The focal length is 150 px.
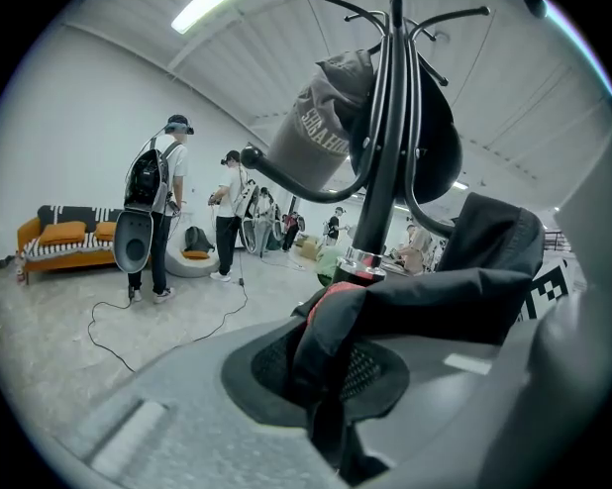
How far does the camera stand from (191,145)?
1.777 metres

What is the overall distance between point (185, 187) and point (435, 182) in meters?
2.813

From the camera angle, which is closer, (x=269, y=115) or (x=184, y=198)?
(x=184, y=198)

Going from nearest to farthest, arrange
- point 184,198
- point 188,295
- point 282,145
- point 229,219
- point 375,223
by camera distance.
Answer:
point 375,223
point 282,145
point 188,295
point 229,219
point 184,198

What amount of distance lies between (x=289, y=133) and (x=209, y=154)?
291.2 cm

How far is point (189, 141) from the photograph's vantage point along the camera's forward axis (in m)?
1.721

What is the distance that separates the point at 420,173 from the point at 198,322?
1.565 meters

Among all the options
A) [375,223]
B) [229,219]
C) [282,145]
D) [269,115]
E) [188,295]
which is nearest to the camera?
[375,223]

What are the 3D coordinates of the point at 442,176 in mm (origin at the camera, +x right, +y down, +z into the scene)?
(146, -73, 118)

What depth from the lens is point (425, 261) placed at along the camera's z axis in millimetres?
1642

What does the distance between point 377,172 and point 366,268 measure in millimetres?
95

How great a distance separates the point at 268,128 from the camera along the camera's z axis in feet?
8.658

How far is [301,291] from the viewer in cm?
221.7

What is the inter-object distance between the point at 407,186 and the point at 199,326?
150.6cm

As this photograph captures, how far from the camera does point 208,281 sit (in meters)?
1.697

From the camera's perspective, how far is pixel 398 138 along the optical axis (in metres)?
0.117

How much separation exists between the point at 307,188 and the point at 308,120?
0.337 feet

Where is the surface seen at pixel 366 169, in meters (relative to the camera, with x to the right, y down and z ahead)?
(0.059, -0.073, 0.131)

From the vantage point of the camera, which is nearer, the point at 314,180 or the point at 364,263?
the point at 364,263

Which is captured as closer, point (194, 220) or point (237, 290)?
point (237, 290)

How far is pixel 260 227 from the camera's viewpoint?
3.142 metres

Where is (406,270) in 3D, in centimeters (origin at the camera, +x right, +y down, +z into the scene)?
(133.6, 35.2, 175.1)

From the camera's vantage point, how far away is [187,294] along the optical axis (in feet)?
4.294
